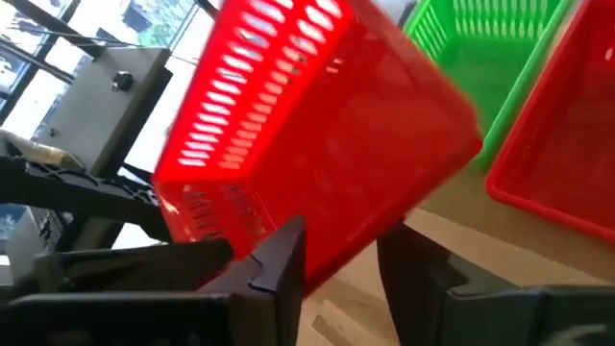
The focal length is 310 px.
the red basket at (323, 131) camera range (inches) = 6.8
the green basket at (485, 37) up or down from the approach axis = up
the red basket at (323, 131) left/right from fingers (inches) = 0.2 left
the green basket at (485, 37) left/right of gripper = right
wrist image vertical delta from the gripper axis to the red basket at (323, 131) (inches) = 0.7 up
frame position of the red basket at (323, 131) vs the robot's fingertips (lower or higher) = higher
